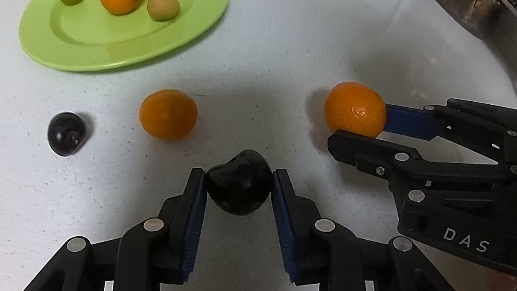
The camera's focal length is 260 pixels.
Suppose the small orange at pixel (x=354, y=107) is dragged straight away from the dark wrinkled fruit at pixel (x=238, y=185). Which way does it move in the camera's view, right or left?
Right.
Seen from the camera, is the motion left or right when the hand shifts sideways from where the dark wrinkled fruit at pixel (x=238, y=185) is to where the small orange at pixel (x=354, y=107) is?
Right.
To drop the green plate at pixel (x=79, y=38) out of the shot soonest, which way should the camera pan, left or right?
Right.
